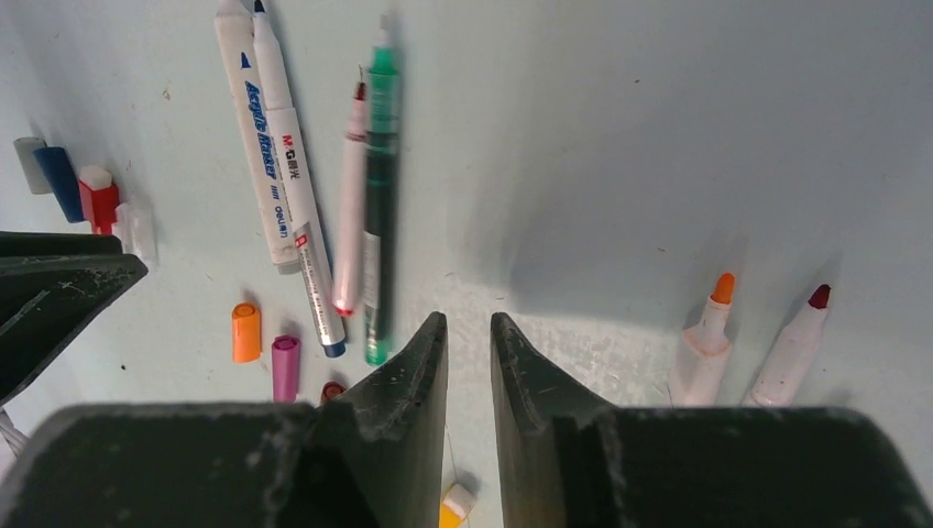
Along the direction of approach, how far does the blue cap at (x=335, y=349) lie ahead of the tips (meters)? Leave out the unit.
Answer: 0.016
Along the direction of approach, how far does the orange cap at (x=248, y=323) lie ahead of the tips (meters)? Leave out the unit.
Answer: 0.039
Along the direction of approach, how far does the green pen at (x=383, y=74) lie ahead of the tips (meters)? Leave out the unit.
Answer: 0.049
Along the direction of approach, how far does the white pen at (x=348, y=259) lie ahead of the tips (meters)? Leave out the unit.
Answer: 0.032
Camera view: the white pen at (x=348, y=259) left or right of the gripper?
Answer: left
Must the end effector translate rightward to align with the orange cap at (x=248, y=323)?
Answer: no
